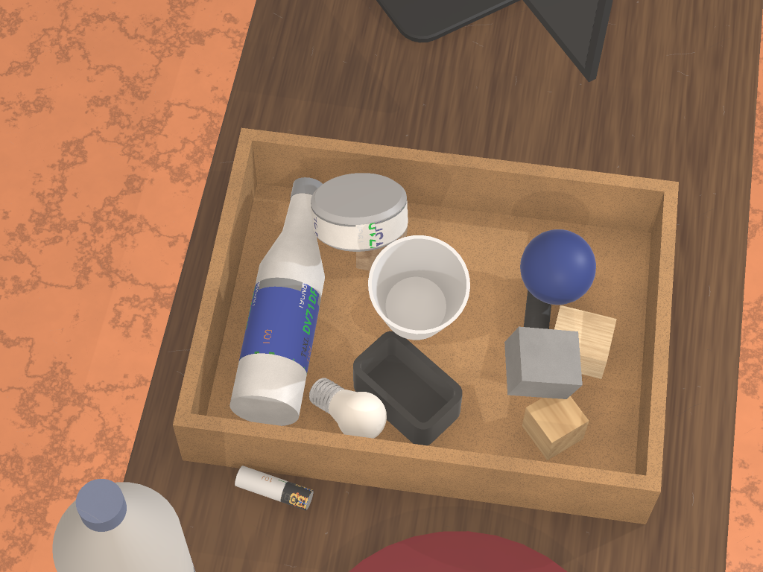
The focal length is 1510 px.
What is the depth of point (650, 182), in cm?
135.9
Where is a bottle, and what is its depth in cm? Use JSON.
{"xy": [282, 319], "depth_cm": 130.2}
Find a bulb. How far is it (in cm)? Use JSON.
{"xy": [350, 408], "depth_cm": 127.4}
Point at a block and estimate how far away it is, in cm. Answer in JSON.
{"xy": [589, 337], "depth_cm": 132.4}
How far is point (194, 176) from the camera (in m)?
2.437
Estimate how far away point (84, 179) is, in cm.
243.2
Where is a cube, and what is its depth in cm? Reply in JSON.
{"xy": [554, 424], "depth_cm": 128.0}
